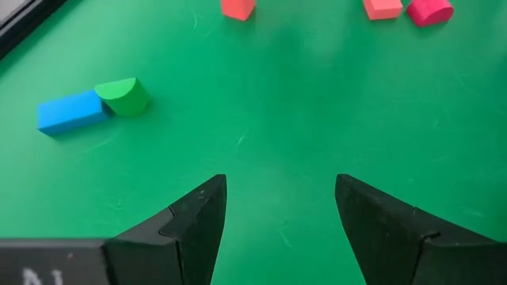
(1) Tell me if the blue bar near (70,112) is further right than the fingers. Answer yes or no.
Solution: No
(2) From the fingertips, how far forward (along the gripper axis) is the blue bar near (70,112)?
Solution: Around 5.5 inches to go.
